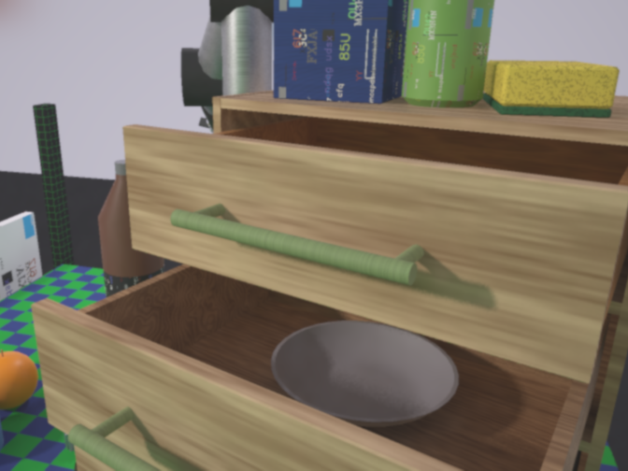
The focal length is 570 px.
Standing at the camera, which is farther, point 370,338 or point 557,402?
point 370,338

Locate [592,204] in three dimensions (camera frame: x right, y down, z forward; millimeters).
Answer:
(119, -13, 254)

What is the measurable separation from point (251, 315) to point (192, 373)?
26.1 cm

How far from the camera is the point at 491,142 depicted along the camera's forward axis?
517mm

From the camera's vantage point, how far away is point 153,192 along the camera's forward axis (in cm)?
39.6

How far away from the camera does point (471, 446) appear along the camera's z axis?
0.39m

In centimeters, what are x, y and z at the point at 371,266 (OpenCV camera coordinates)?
(2.8, 1.5, 27.8)

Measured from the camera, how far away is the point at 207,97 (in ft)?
2.51

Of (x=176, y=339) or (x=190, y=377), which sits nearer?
(x=190, y=377)

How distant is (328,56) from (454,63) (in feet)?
0.33

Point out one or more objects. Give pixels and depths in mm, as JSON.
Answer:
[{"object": "bowl", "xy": [364, 372], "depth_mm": 457}, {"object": "sponge", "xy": [550, 88], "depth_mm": 390}]

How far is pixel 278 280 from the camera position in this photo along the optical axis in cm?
35.8

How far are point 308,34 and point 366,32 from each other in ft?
0.16

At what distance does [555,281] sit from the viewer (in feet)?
0.89

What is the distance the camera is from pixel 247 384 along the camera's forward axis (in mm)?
283

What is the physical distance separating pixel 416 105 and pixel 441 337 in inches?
8.21

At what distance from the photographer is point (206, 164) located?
0.36 metres

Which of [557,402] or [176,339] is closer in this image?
[557,402]
